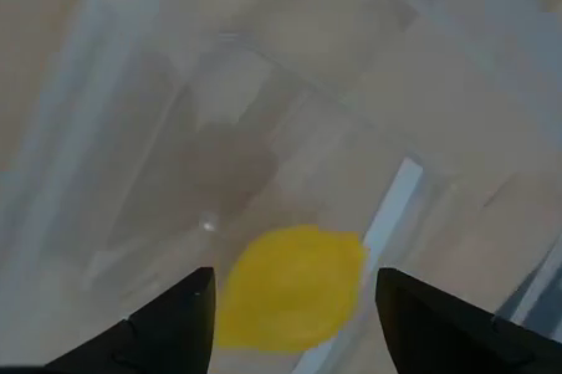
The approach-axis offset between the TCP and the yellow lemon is 1.4 in.
